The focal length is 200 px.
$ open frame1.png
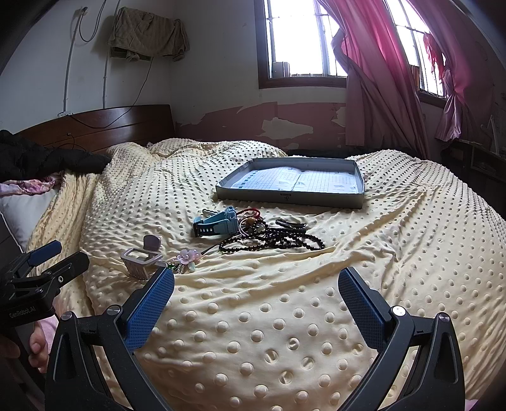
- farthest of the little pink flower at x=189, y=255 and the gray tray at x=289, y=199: gray tray
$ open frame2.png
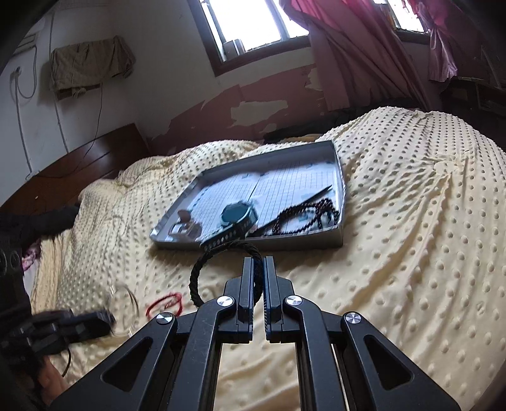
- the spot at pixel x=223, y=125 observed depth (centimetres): 122.6
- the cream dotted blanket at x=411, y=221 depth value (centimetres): 17.0
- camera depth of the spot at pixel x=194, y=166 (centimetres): 56.7
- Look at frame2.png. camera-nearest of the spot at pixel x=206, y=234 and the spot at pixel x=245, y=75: spot at pixel x=206, y=234
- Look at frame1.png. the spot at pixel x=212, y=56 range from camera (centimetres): 122.1
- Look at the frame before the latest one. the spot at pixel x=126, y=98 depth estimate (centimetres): 108.0
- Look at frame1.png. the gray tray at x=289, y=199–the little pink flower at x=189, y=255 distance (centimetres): 23.9
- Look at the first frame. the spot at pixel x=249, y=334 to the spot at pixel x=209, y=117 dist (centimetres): 165.7
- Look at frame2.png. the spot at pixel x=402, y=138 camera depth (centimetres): 28.4
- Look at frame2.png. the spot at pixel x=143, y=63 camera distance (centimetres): 103.5
